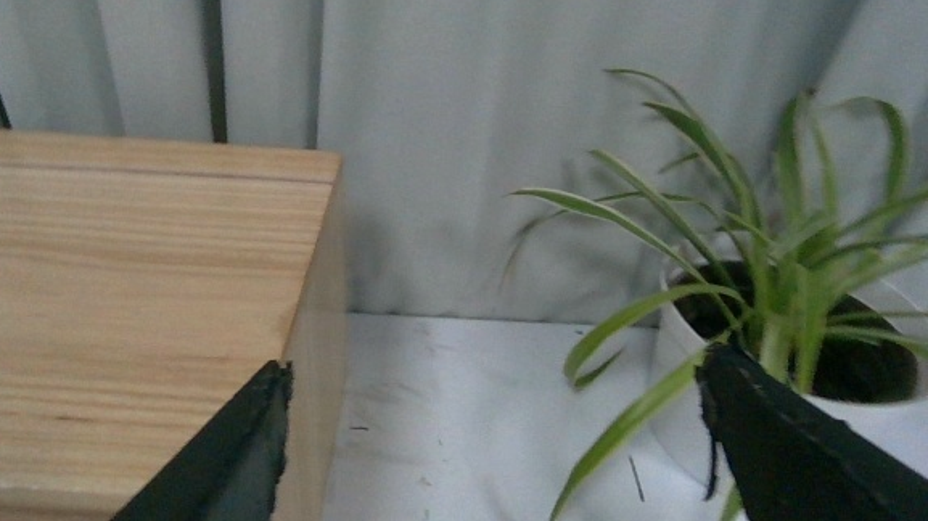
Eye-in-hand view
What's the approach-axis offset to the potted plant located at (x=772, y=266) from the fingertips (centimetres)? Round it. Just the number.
25
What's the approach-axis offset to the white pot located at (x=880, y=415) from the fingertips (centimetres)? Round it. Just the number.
18
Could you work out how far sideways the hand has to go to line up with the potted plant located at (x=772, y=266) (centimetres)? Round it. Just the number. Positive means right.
21
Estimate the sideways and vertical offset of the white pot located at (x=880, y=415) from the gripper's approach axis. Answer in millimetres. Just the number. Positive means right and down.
259, 209
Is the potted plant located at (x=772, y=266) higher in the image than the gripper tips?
yes
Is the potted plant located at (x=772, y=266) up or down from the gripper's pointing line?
down
